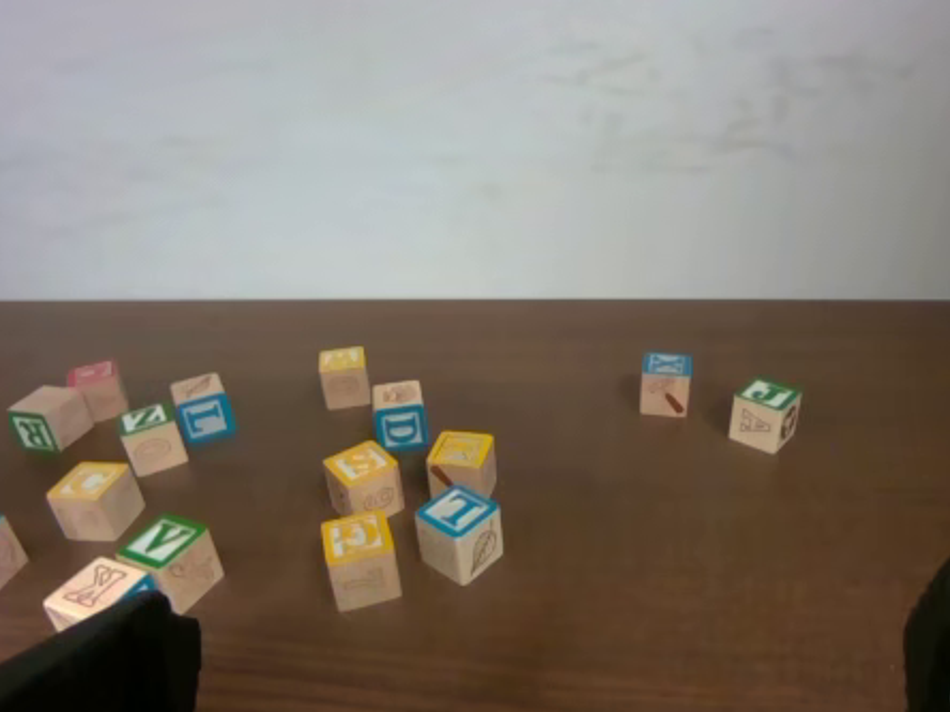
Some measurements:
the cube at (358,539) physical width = 3.0 cm
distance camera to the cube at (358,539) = 31.7 cm
